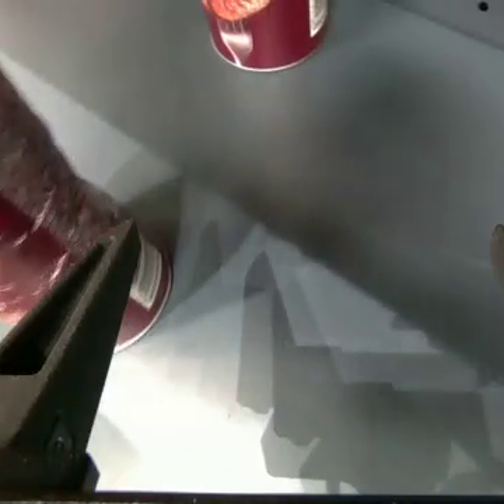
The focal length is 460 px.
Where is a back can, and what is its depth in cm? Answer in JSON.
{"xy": [266, 28], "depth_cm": 23.8}
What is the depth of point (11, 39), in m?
0.31
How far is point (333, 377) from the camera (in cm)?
20.0
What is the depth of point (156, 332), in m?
0.22
